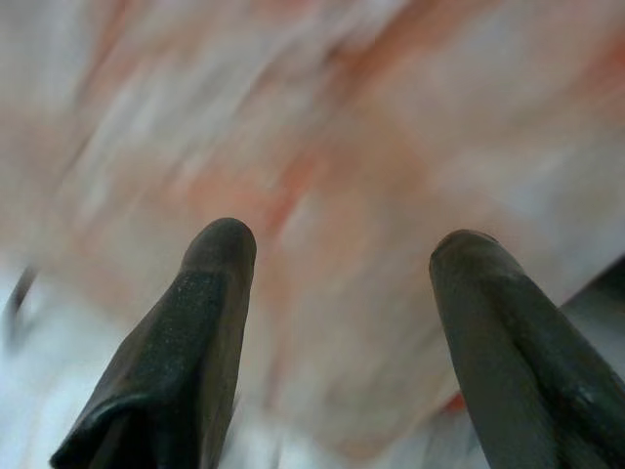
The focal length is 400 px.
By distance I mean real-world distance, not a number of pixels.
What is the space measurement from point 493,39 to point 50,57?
25.3 centimetres

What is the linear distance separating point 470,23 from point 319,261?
0.526 feet

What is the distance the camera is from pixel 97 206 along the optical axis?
33.2 centimetres

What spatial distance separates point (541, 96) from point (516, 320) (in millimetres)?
122

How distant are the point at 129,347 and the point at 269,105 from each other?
16.4cm

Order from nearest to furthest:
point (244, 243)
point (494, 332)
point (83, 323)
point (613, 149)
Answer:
point (494, 332), point (244, 243), point (613, 149), point (83, 323)

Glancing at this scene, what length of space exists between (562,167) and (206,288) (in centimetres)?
16.2

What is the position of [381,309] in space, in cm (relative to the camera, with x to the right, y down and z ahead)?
(4.6, 5.0, 26.8)

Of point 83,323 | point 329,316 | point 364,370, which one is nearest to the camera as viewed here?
point 329,316

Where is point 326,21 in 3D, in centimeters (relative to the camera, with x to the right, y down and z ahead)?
(0.5, -8.9, 16.2)

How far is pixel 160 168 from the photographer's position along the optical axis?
0.874ft

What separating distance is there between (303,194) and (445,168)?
0.270ft

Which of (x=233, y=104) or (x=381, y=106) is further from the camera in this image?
(x=233, y=104)

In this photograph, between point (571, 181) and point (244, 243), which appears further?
point (571, 181)

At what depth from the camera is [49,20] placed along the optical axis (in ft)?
0.73

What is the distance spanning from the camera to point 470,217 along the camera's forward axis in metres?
0.20

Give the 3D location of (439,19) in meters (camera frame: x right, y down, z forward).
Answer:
(0.048, -0.082, 0.146)

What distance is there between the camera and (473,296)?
7.4 cm

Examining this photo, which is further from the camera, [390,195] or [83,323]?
[83,323]

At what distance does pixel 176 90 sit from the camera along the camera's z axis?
0.22 meters

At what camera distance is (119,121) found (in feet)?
0.83

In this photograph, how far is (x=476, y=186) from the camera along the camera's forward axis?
184 mm

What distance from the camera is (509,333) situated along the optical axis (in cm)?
6.4
